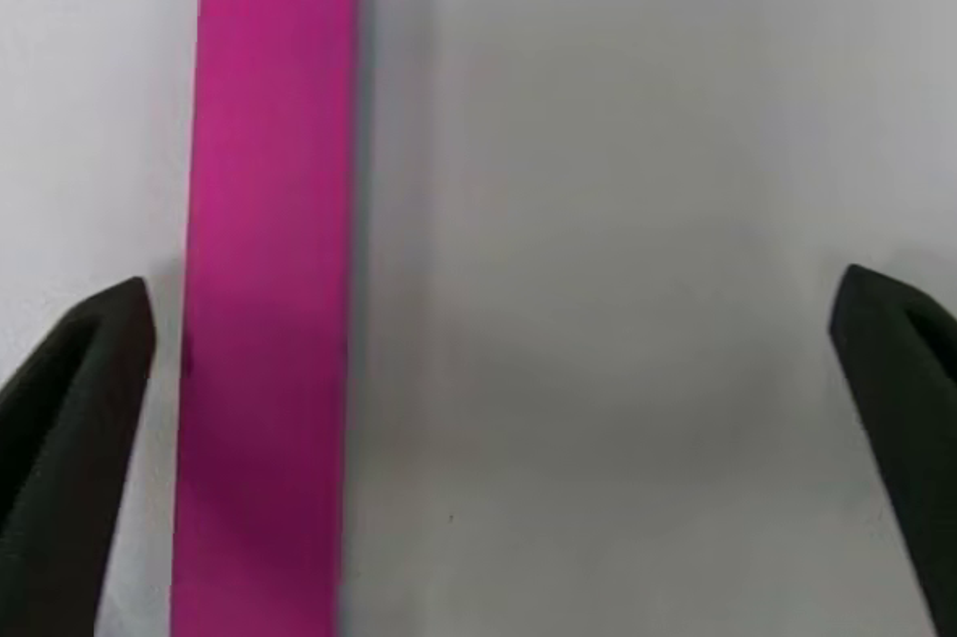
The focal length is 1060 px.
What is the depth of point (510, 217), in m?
0.14
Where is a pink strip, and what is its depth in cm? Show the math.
Pixel: (270, 167)
Endpoints: (182, 383), (345, 389)
Span in pixels = √((345 - 182)² + (389 - 383)²) = 163 px
True span ≈ 2.0 cm
Distance = focal length · true span / span in pixels = 1060 · 2.0 / 163 = 13.0 cm
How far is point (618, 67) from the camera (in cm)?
14.1
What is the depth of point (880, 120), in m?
0.14
